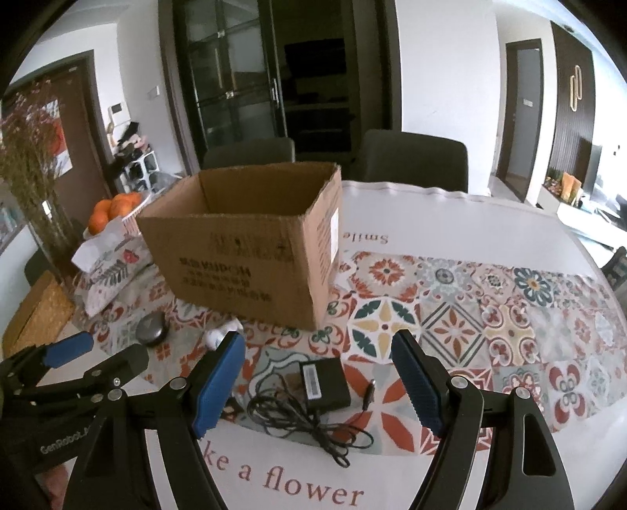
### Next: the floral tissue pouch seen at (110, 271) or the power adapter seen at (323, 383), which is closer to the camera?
the power adapter

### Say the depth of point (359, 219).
about 18.2 inches

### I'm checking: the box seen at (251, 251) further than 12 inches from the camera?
no

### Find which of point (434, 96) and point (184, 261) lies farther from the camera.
point (434, 96)

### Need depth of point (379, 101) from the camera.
about 47.9 inches

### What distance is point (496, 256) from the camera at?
about 13.7 inches

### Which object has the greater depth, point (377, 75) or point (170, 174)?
point (170, 174)

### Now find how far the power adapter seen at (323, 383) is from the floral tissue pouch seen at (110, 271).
about 17.1 inches

